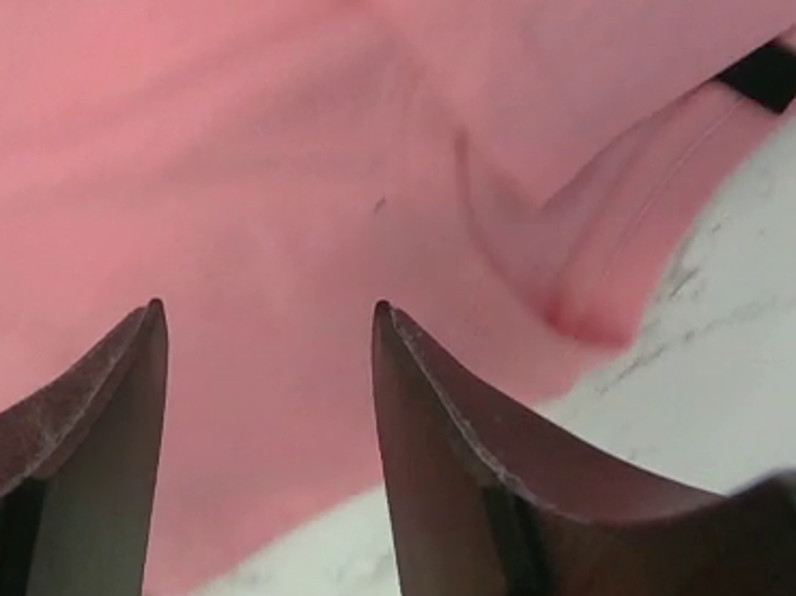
Q: Should the operator aim the camera further right or left to push the pink cloth at (16, 20) out of the frame sooner?
A: right
Q: If I pad the canvas so the small black tag at (771, 74) ends up centred, which side needs the extra padding, left or right?
A: right
